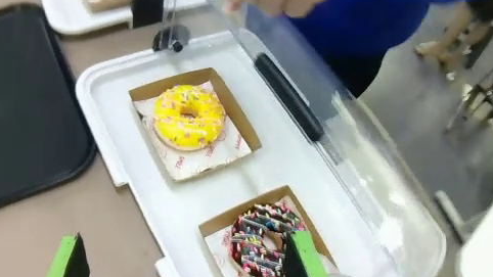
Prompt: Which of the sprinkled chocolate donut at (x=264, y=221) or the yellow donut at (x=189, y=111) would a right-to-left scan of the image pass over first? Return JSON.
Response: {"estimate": "the sprinkled chocolate donut"}

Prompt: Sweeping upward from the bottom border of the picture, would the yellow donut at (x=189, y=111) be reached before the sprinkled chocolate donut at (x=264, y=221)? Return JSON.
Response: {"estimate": "no"}

